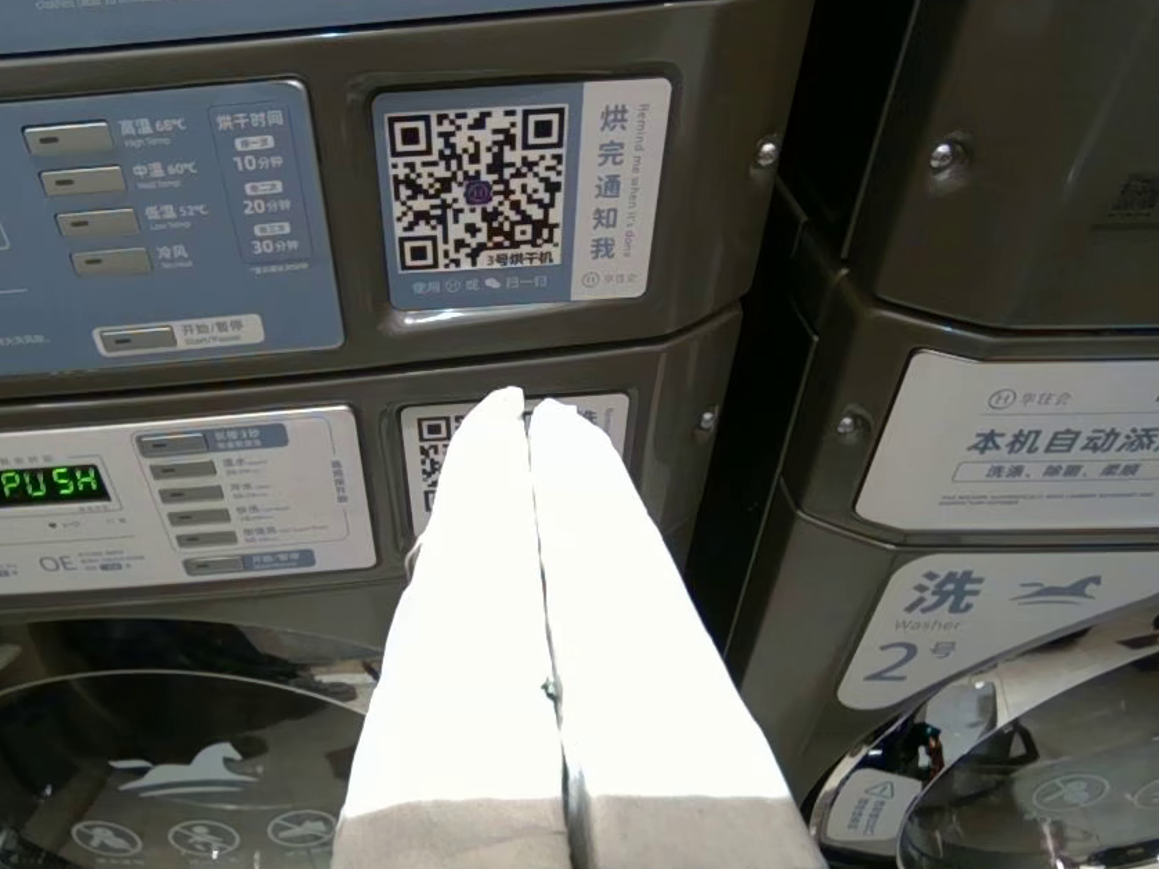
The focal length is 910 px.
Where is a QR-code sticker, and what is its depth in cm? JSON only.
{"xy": [476, 158], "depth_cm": 31.0}
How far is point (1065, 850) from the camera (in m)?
0.744
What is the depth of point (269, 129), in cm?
29.1
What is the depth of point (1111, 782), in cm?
66.8
